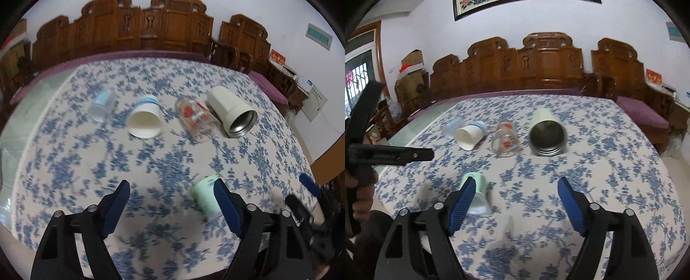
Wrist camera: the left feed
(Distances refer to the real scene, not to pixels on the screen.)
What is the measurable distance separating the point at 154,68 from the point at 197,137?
0.39m

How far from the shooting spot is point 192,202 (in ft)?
0.70

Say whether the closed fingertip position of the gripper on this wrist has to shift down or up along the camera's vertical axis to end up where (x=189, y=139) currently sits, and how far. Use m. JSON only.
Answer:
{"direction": "up", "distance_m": 0.049}

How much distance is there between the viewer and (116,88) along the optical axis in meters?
0.37

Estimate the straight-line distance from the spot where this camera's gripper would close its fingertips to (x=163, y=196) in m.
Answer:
0.10

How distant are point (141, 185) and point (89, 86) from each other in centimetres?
40.4

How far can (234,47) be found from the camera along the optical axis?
623mm

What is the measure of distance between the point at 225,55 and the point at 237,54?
5.74 inches

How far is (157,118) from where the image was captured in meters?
0.24

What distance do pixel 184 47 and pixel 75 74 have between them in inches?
39.79

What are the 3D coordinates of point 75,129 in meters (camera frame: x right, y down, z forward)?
(-0.241, -0.043, 0.264)

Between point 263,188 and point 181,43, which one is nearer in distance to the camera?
point 263,188

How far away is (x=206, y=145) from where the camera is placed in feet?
0.94

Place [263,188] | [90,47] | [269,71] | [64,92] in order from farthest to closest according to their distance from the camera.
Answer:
[269,71] → [90,47] → [64,92] → [263,188]

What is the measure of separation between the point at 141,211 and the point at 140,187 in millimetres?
43

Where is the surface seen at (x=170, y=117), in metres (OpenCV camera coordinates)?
(-0.005, -0.072, 0.323)

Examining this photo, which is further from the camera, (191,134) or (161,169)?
(191,134)

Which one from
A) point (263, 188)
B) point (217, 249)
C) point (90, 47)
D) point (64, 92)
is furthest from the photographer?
point (90, 47)

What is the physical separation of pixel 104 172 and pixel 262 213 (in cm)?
24.3

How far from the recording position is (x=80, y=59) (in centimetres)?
85.5

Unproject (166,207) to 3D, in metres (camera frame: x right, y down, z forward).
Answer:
(-0.010, 0.101, 0.203)

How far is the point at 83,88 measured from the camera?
36.3 centimetres

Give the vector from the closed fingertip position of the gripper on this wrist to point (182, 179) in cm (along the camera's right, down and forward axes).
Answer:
(1.9, 2.5, 10.6)

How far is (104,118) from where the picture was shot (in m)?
0.29

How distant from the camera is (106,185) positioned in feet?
0.68

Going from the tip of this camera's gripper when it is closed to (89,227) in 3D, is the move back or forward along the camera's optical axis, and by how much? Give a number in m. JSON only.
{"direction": "back", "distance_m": 0.077}
